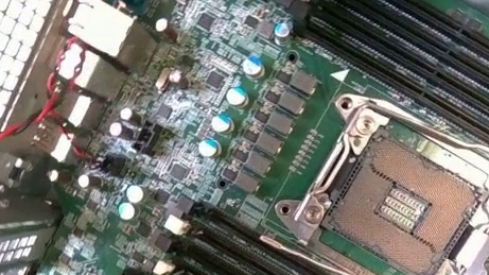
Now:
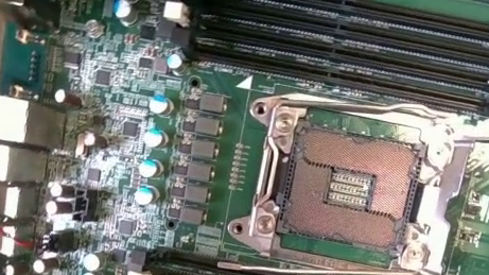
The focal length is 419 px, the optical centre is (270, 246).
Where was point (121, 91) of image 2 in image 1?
[219, 41]
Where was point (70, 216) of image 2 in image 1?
[130, 143]
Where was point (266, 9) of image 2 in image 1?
[385, 10]
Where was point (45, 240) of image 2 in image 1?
[100, 158]
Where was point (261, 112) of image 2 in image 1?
[345, 107]
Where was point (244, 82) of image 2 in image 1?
[339, 73]
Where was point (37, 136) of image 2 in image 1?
[126, 56]
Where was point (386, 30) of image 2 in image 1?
out of view
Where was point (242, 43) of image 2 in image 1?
[351, 35]
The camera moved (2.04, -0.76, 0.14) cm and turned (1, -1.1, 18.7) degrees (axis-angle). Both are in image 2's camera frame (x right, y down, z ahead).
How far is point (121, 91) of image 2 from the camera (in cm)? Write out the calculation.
In image 1: (219, 41)
Lens distortion: small
With the camera's turn undone = (219, 41) rotated by (-1, 1.1, -18.7) degrees = (166, 76)
Shift in x = 166 - 121 = 45 px
Pixels from centre = 166 - 270 = -104 px
Depth = (focal length * move right - pixels from centre * move ahead) / shift = (419 * 2.04 - (-104) * 0.14) / 45 = (854.76 - (-14.56)) / 45 = 869.32 / 45 = 19.3 cm
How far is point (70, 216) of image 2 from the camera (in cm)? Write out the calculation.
In image 1: (130, 143)
Lens distortion: small
With the camera's turn undone = (130, 143) rotated by (-1, 1.1, -18.7) degrees = (115, 200)
Shift in x = 115 - 70 = 45 px
Pixels from centre = 115 - 270 = -155 px
Depth = (focal length * move right - pixels from centre * move ahead) / shift = (419 * 2.04 - (-155) * 0.14) / 45 = (854.76 - (-21.7)) / 45 = 876.46 / 45 = 19.5 cm
